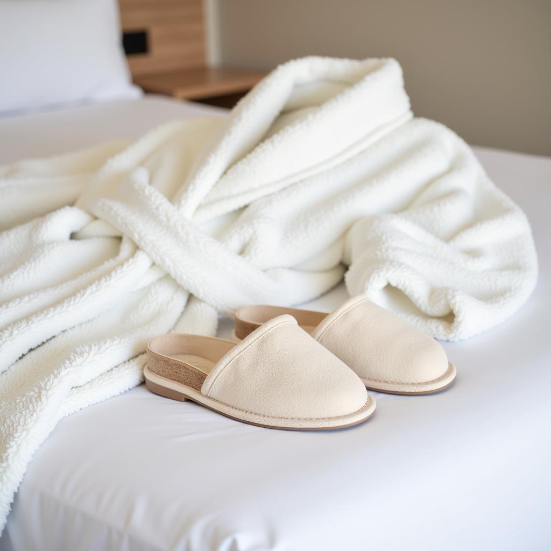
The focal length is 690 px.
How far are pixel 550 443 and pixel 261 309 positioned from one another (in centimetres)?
40

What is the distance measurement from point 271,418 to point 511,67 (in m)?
2.20

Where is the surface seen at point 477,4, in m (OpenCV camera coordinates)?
(0.75, -1.01, 2.55)

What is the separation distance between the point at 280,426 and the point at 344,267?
0.47m

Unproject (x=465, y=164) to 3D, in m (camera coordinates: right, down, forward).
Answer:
(0.34, -0.20, 1.23)

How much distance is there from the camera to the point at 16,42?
2211 mm

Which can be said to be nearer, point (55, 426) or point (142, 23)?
point (55, 426)

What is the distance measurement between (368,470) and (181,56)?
9.86ft

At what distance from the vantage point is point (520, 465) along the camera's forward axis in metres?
0.75

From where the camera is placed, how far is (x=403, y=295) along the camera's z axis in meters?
0.99

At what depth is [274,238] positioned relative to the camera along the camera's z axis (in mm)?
1052

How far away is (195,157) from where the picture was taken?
4.10 feet

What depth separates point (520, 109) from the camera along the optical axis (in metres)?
2.55

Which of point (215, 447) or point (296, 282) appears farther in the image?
point (296, 282)

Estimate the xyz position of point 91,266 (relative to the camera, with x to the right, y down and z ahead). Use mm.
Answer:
(-277, -14, 1032)

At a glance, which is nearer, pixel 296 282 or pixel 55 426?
pixel 55 426

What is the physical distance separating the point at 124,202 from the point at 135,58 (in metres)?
2.30

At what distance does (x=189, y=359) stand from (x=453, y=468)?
0.37m

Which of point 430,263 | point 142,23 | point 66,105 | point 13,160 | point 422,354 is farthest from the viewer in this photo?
point 142,23

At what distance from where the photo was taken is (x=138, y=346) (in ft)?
2.91

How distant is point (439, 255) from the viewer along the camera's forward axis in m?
1.04

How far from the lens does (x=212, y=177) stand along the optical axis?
1104 mm

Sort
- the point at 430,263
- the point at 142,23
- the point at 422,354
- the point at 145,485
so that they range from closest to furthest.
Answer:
the point at 145,485, the point at 422,354, the point at 430,263, the point at 142,23
